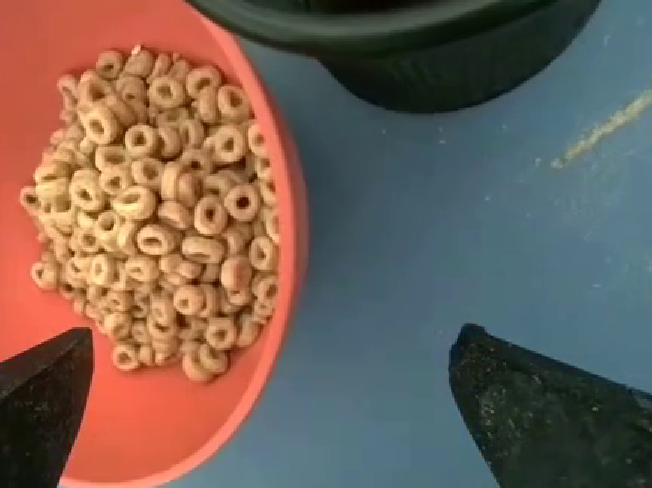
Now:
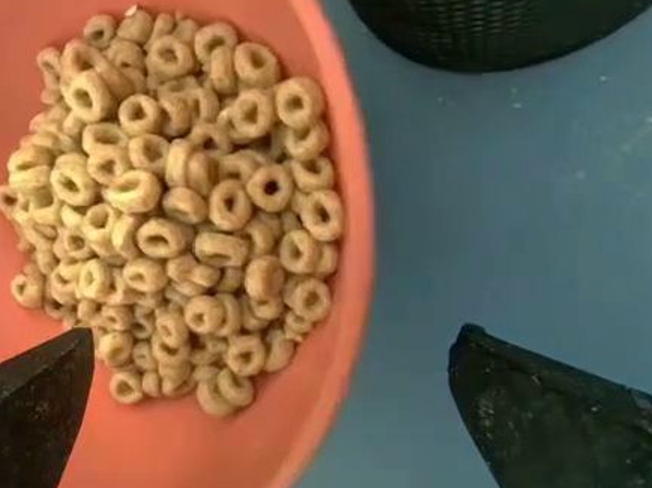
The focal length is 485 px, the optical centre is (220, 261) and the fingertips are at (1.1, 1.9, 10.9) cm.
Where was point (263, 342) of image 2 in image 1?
[236, 323]
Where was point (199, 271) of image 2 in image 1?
[185, 266]
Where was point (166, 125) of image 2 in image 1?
[161, 149]
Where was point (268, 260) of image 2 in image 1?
[239, 259]
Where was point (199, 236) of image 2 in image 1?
[185, 239]
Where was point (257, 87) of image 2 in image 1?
[234, 122]
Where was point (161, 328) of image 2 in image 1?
[154, 310]
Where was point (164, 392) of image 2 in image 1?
[156, 362]
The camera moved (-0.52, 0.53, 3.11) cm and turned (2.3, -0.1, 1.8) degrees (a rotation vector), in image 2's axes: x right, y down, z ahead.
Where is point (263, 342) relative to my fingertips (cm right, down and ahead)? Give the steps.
Match in image 1: (236, 323)
Lens distortion: small
With the camera's turn undone = (236, 323) rotated by (-2.3, 0.1, -1.8) degrees = (239, 342)
Shift in x = 239 - 263 = -24 px
Pixels from centre = 239 - 220 = 19 px
Depth = (focal length * move right - pixels from centre * move ahead) / shift = (485 * (-0.52) - 19 * 3.11) / (-24) = (-252.2 - 59.09) / (-24) = -311.29 / (-24) = 13.0 cm
Right of the camera = (x - centre x) * depth / focal length = (263 - 220) * 13.0 / 485 = 1.2 cm
Down from the camera = (y - centre y) * depth / focal length = (342 - 261) * 13.0 / 485 = 2.2 cm
Offset = (right, down, depth) - fingertips = (1.2, 2.2, 13.0) - (1.1, 1.9, 10.9) = (0.1, 0.3, 2.1) cm
Would the fingertips close on that exact spot? no
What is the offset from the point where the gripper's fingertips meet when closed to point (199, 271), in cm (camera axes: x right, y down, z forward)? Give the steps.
Match in image 1: (185, 266)
Lens distortion: small
With the camera's turn undone = (185, 266) rotated by (-2.3, 0.1, -1.8) degrees = (186, 287)
Shift in y = 287 - 271 = 16 px
Pixels from centre = 287 - 261 = 26 px
Depth = (focal length * move down - pixels from centre * move ahead) / shift = (485 * 0.53 - 26 * 3.11) / 16 = (257.05 - 80.86) / 16 = 176.19 / 16 = 11.0 cm
Right of the camera = (x - centre x) * depth / focal length = (199 - 220) * 11.0 / 485 = -0.5 cm
Down from the camera = (y - centre y) * depth / focal length = (271 - 261) * 11.0 / 485 = 0.2 cm
Offset = (right, down, depth) - fingertips = (-0.5, 0.2, 11.0) - (1.1, 1.9, 10.9) = (-1.6, -1.7, 0.1) cm
Would the fingertips close on that exact spot? maybe
